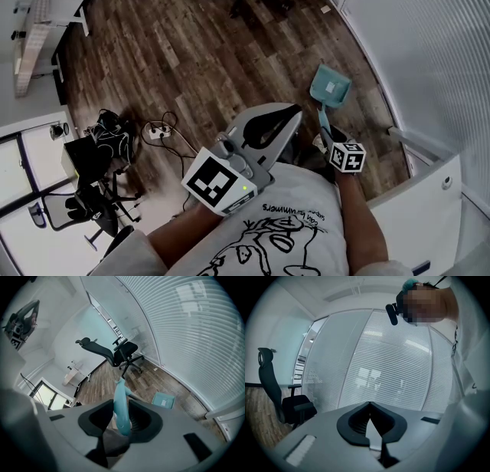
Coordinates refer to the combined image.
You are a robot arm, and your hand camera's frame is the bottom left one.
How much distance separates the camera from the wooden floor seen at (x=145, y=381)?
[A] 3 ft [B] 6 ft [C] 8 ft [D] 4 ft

A

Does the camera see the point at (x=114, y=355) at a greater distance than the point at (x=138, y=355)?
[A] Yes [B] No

B

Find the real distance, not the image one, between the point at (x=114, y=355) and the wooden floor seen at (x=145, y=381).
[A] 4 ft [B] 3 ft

B

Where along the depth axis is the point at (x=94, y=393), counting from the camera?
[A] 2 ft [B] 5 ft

B

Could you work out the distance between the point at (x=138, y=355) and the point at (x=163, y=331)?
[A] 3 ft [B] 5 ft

A

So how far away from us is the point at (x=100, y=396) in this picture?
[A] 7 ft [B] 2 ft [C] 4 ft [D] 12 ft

C

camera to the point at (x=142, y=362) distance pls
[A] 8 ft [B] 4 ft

B

